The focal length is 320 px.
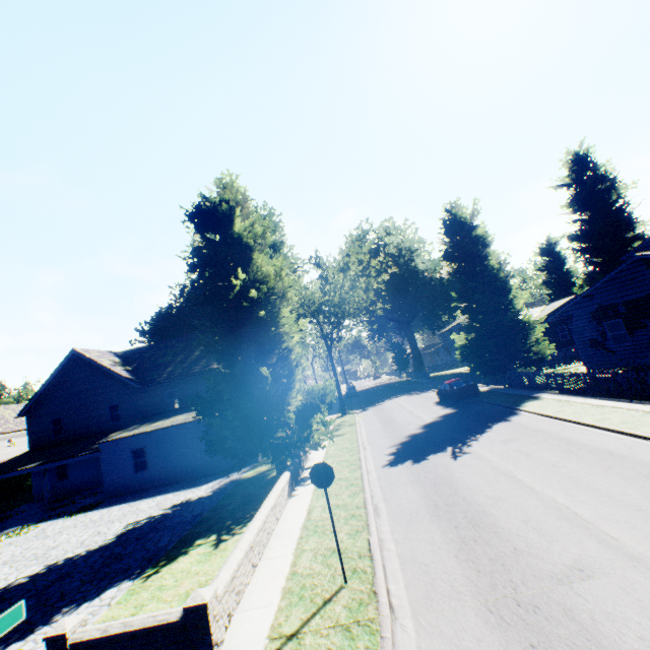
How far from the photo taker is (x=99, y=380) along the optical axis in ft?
88.9

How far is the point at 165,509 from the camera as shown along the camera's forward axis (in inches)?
588

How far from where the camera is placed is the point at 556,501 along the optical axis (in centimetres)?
780

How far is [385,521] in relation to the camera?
8844 millimetres

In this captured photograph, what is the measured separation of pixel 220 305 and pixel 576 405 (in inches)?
683

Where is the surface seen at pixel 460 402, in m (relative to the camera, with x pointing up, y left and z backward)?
(-5.85, -10.21, -24.47)

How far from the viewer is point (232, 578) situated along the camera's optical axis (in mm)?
6555

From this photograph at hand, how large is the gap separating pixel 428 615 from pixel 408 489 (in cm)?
546

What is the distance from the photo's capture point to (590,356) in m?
21.1

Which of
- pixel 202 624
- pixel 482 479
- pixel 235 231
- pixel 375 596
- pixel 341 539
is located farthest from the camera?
pixel 235 231

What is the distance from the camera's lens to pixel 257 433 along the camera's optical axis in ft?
47.5

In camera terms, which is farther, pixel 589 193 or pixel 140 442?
pixel 589 193

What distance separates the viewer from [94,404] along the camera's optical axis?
88.0ft

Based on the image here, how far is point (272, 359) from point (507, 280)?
19.0 metres

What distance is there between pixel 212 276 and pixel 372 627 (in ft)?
51.4

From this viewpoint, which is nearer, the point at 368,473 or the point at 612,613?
the point at 612,613

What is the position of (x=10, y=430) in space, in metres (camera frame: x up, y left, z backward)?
(-14.69, 43.92, -45.41)

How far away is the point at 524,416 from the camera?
1614cm

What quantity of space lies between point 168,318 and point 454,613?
143 ft

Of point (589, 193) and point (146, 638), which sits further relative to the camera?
point (589, 193)

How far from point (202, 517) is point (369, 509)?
7088mm

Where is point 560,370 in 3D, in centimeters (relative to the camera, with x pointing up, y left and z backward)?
(-390, -2029, -2805)

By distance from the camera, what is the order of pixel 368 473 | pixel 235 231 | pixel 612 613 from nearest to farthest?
pixel 612 613
pixel 368 473
pixel 235 231
